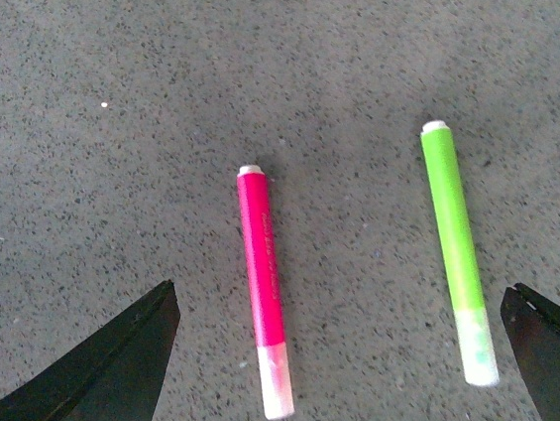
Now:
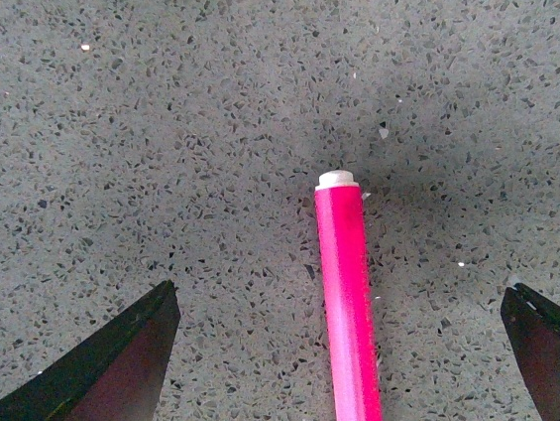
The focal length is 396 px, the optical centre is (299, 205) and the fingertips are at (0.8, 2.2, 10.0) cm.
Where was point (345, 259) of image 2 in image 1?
[256, 239]
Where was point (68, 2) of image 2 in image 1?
[95, 78]
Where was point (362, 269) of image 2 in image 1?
[267, 251]
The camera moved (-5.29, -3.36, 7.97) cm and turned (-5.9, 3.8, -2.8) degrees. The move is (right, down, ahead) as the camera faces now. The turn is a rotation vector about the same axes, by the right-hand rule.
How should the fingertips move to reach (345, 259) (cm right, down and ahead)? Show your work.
Same point in image 1: (256, 239)
Lens distortion: small
Without the rotation = (256, 239) rotated by (5.9, -3.8, 2.8) degrees = (229, 195)
Disparity in x = 229 - 345 = -116 px
Pixels from centre = 229 - 299 = -70 px
Depth = (focal length * move right - pixels from centre * move ahead) / disparity = (396 * (-5.29) - (-70) * 7.97) / (-116) = (-2094.84 - (-557.9)) / (-116) = -1536.94 / (-116) = 13.2 cm
Right of the camera = (x - centre x) * depth / focal length = (345 - 299) * 13.2 / 396 = 1.5 cm
Down from the camera = (y - centre y) * depth / focal length = (259 - 205) * 13.2 / 396 = 1.8 cm
From the fingertips = (right, down, depth) - fingertips = (1.5, 1.8, 13.2) - (0.8, 2.2, 10.0) = (0.7, -0.4, 3.2) cm
Would closing now pinch that exact spot? no
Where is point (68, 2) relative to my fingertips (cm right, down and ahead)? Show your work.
Same point in image 1: (95, 78)
Lens distortion: small
Without the rotation = (95, 78) rotated by (5.9, -3.8, 2.8) degrees = (59, 14)
Disparity in y = 14 - 2 = 12 px
Pixels from centre = 14 - 205 = -191 px
Depth = (focal length * move down - pixels from centre * move ahead) / disparity = (396 * (-3.36) - (-191) * 7.97) / 12 = (-1330.56 - (-1522.27)) / 12 = 191.71 / 12 = 16.0 cm
Right of the camera = (x - centre x) * depth / focal length = (68 - 299) * 16.0 / 396 = -9.3 cm
Down from the camera = (y - centre y) * depth / focal length = (2 - 205) * 16.0 / 396 = -8.2 cm
From the fingertips = (right, down, depth) - fingertips = (-9.3, -8.2, 16.0) - (0.8, 2.2, 10.0) = (-10.1, -10.4, 6.0) cm
Would closing now pinch that exact spot? no
